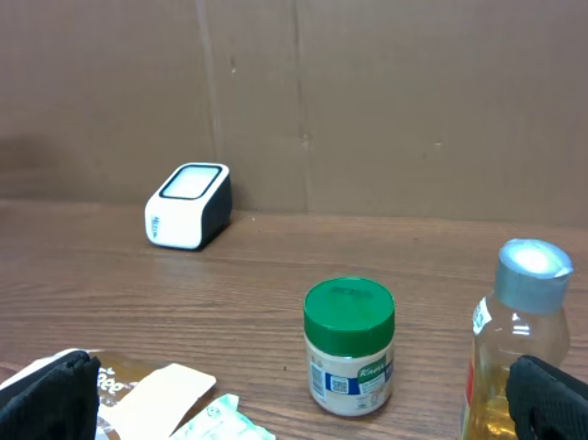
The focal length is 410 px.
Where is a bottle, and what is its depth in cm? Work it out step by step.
Position in the image: (520, 319)
Opposite edges: (473, 343), (564, 356)
Size in pixels = sqrt((564 - 473)^2 + (356 - 343)^2) = 92 px
Actual size ≈ 4.4 cm
Depth = focal length * actual size / size in pixels = 410 * 4.4 / 92 = 19.6 cm
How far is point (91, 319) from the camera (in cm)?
43.3
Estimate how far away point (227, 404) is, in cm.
29.5
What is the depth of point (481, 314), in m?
0.207
